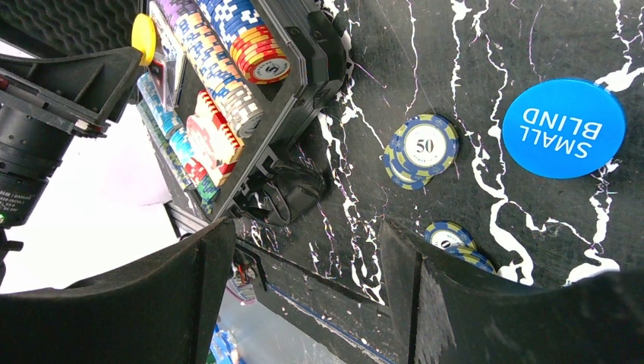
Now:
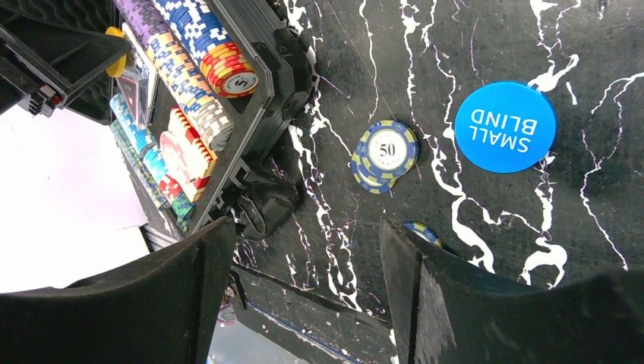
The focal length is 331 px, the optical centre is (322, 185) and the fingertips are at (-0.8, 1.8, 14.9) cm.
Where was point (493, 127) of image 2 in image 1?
[548, 128]
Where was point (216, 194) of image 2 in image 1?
[242, 181]
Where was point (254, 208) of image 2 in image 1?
[279, 195]
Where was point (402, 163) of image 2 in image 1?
[439, 161]
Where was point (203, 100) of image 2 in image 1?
[231, 85]
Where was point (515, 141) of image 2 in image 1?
[572, 145]
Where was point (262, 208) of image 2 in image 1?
[287, 196]
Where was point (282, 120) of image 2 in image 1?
[313, 108]
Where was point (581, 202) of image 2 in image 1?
[642, 216]
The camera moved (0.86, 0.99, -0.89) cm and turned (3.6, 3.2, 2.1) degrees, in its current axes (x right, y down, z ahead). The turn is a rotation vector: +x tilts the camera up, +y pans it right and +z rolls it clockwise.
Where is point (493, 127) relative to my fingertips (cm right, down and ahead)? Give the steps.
Same point in image 1: (548, 128)
Lens distortion: small
Corrected for the turn = (548, 128) rotated by (-3.6, -3.2, -2.1) degrees = (518, 143)
Shift in x = 518 − 493 = 25 px
Pixels from centre = 518 − 322 = 196 px
Depth = (focal length × move right − pixels from centre × move ahead) / shift = (331 × 0.86 − 196 × (-0.89)) / 25 = (284.66 − (-174.44)) / 25 = 459.1 / 25 = 18.4 cm
Right of the camera = (x − centre x) × depth / focal length = (493 − 322) × 18.4 / 331 = 9.5 cm
Down from the camera = (y − centre y) × depth / focal length = (127 − 185) × 18.4 / 331 = -3.2 cm
From the fingertips = (right, down, depth) − fingertips = (9.5, -3.2, 18.4) − (-0.8, 1.8, 14.9) = (10.3, -5.0, 3.5) cm
Is that point where the fingertips would close? no
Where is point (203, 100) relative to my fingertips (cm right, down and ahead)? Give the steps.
Same point in image 1: (231, 85)
Lens distortion: small
Corrected for the turn = (231, 85) rotated by (-3.6, -3.2, -2.1) degrees = (209, 110)
Shift in y = 110 − 100 = 10 px
Pixels from centre = 110 − 185 = -75 px
Depth = (focal length × move down − pixels from centre × move ahead) / shift = (331 × 0.99 − (-75) × (-0.89)) / 10 = (327.69 − 66.75) / 10 = 260.94 / 10 = 26.1 cm
Right of the camera ≈ -9.5 cm
Down from the camera ≈ -6.8 cm
From the fingertips = (right, down, depth) − fingertips = (-9.5, -6.8, 26.1) − (-0.8, 1.8, 14.9) = (-8.7, -8.6, 11.2) cm
Is that point where the fingertips would close? no
